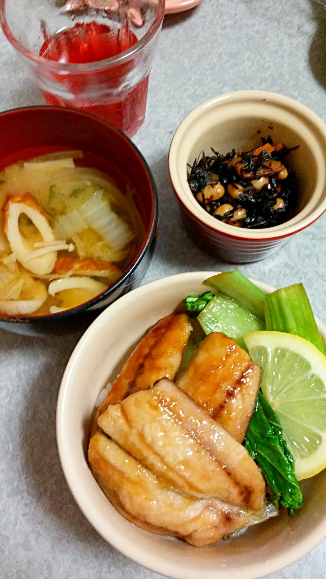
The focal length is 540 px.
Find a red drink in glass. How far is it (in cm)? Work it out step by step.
Pixel: (95, 51)
Endpoints: (67, 29), (138, 128)
Span in the image = sqrt((138 - 67)^2 + (128 - 29)^2) = 122 px
Real span ≈ 6.9 cm
Distance = focal length * real span / span in the image = 540 * 6.9 / 122 = 30.5 cm
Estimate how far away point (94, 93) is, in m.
0.289
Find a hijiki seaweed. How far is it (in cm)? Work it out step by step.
Pixel: (246, 185)
Endpoints: (188, 181), (296, 190)
Span in the image = sqrt((296 - 188)^2 + (190 - 181)^2) = 108 px
Real span ≈ 5.9 cm
Distance = focal length * real span / span in the image = 540 * 5.9 / 108 = 29.5 cm
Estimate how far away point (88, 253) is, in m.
0.293
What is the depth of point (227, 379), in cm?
24.9
